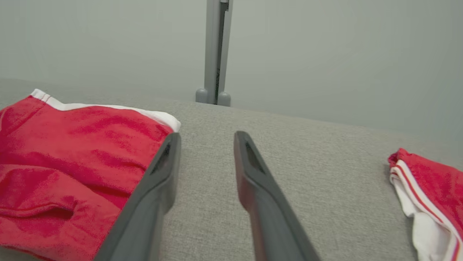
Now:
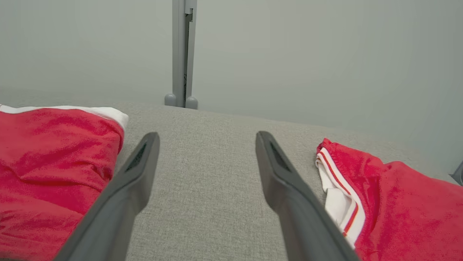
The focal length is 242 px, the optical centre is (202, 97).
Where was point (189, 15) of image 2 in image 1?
[225, 3]
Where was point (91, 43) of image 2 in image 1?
[121, 35]
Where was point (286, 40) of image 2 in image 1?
[333, 31]
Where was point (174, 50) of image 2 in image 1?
[207, 42]
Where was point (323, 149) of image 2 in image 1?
[399, 162]
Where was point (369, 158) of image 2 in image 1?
[456, 174]
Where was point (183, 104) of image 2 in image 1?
[215, 99]
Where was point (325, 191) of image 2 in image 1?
[408, 216]
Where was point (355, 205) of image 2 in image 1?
[455, 237]
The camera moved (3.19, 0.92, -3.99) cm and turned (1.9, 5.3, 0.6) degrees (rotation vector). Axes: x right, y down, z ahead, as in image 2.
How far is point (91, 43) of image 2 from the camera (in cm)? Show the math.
In image 1: (121, 35)
Lens distortion: small
Corrected for the turn = (121, 35) rotated by (-1.9, -5.3, -0.6) degrees = (95, 42)
Parallax in x = 95 - 91 = 4 px, too small to triangulate
Depth ~ 73.2 cm
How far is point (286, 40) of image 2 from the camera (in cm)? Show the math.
In image 1: (333, 31)
Lens distortion: small
Corrected for the turn = (333, 31) rotated by (-1.9, -5.3, -0.6) degrees = (304, 41)
Parallax in x = 304 - 286 = 18 px
Pixels from centre = 304 - 202 = 102 px
Depth = (focal length * move right - pixels from centre * move ahead) / parallax = (242 * 3.19 - 102 * (-3.99)) / 18 = (771.98 - (-406.98)) / 18 = 1178.96 / 18 = 65.5 cm
